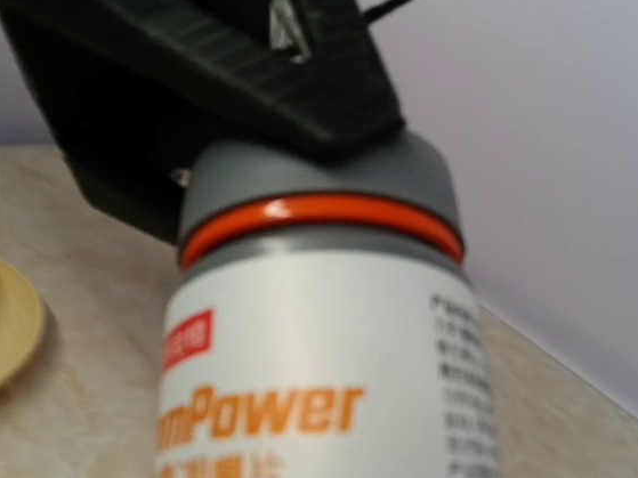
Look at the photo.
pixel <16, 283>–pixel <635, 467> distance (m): 0.557
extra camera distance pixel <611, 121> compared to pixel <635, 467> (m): 0.109
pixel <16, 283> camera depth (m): 0.430
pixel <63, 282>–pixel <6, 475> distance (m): 0.215
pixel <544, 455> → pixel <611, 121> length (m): 0.355
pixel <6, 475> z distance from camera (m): 0.302
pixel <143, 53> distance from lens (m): 0.082
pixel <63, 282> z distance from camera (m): 0.487
